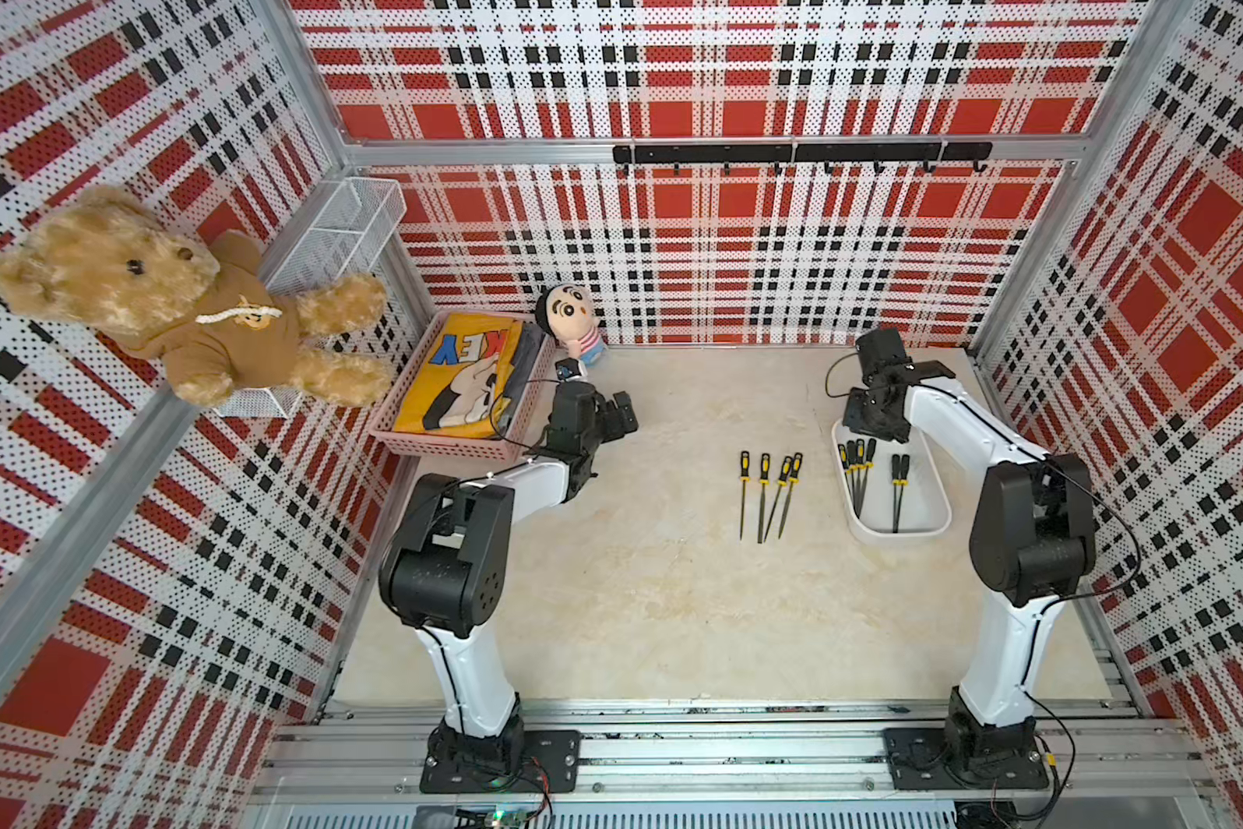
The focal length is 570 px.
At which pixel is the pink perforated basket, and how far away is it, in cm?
(464, 446), 102.1 cm
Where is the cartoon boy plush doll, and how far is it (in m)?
(565, 309), 1.106 m
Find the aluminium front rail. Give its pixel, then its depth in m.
(740, 743), 0.775 m
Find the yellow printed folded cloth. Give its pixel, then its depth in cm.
(461, 384), 108.7 cm
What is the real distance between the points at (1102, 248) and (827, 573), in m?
0.690
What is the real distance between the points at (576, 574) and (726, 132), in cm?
74.8
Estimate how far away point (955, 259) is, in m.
1.112
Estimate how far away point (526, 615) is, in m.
0.894
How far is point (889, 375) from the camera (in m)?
0.724
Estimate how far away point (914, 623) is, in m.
0.860
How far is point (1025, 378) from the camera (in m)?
1.142
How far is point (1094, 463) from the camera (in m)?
0.942
